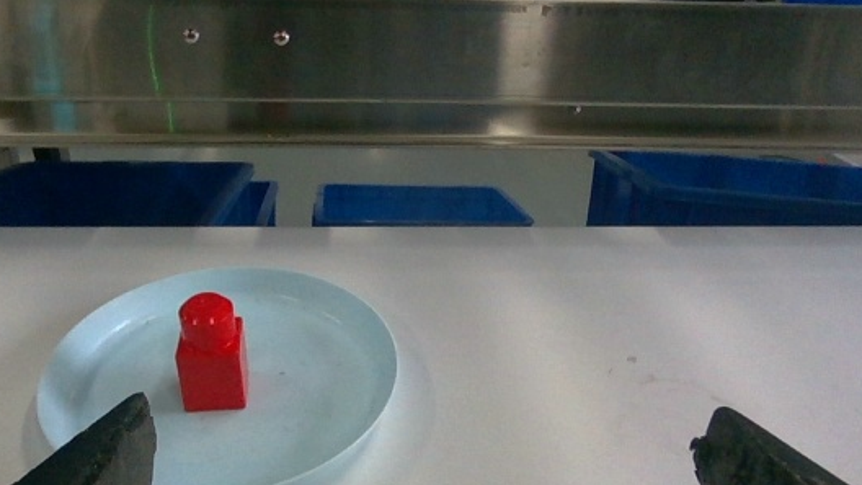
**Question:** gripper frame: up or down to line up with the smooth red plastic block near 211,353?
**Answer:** down

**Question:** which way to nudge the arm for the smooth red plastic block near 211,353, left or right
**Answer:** left

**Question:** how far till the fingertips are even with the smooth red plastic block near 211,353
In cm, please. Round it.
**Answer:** 18

